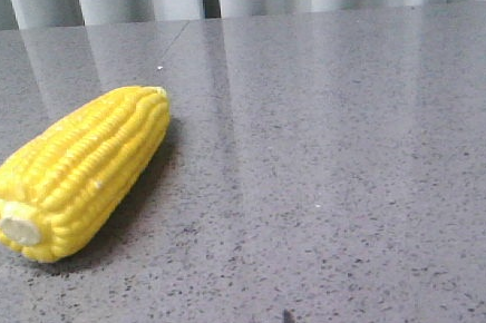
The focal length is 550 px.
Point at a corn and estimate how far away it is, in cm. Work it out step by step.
Location: (78, 173)
Endpoints: (46, 130), (120, 204)
Span in the image = √((120 − 46)² + (204 − 130)²) = 105 px
Physical span ≈ 4.9 cm
Depth = focal length × physical span ÷ span in the image = 550 × 4.9 ÷ 105 = 25.7 cm
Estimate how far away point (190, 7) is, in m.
0.700
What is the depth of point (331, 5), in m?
0.698
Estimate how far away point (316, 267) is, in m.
0.241
